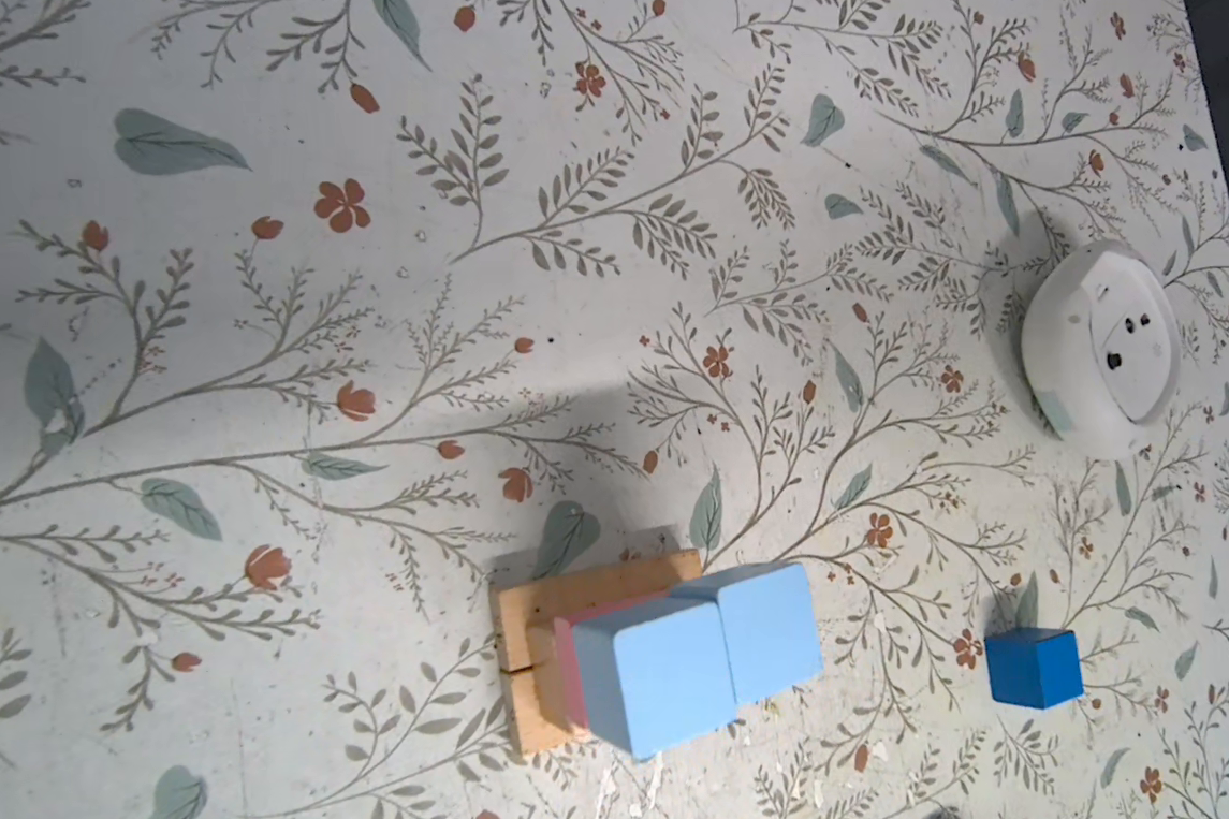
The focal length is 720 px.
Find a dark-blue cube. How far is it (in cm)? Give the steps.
Location: (1035, 662)
Edges: (989, 675), (1080, 662)
Apparent size = √((1080 - 989)² + (675 - 662)²) = 92 px
Actual size ≈ 4.2 cm
Distance from the camera = focal length × actual size / apparent size = 720 × 4.2 / 92 = 32.9 cm
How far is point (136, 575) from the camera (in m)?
0.199
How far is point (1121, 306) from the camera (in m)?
0.384
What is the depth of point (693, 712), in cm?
18.0
